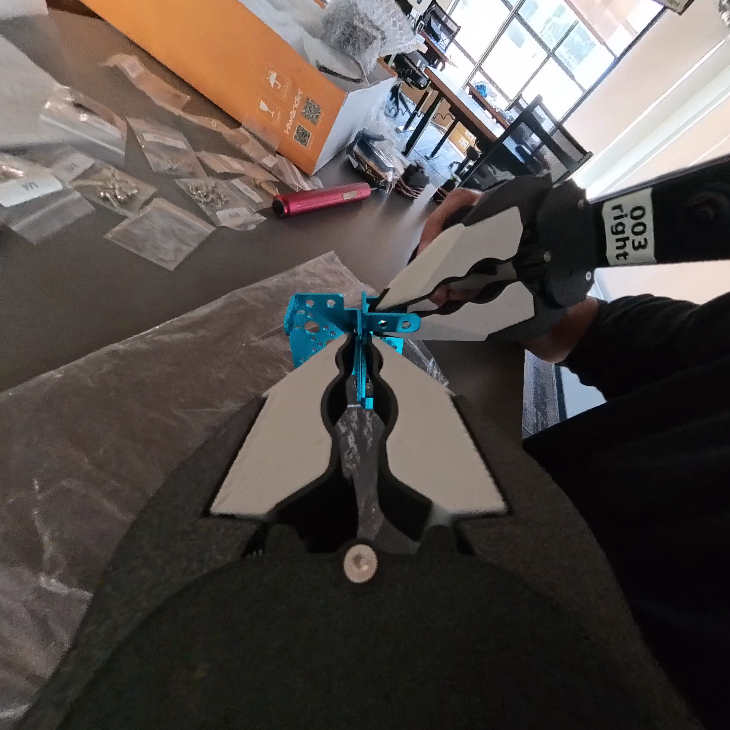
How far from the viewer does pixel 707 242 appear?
0.142 metres

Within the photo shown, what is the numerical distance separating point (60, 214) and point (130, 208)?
38mm

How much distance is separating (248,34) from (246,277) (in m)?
0.237

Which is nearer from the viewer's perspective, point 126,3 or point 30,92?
point 30,92

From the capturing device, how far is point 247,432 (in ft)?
0.268

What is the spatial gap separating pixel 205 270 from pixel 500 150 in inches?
86.78

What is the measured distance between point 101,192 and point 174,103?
0.521 ft

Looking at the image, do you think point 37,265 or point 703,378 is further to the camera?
point 703,378

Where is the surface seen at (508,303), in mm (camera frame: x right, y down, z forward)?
(81, -35, 174)

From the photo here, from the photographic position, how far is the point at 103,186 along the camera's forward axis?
0.198 meters

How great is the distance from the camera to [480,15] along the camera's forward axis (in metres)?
4.353

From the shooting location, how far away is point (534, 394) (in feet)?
6.786

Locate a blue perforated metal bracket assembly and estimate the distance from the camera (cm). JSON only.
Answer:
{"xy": [314, 322], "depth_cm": 15.0}

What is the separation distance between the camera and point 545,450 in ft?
0.970

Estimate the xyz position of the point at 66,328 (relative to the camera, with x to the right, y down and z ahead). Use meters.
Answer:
(-0.146, -0.018, 0.150)

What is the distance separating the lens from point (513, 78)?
14.809ft

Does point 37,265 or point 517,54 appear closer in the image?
point 37,265

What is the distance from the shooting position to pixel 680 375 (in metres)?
0.258

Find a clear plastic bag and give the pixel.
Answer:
(158,395)

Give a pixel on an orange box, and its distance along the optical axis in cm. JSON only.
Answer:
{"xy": [237, 67], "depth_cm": 29.3}
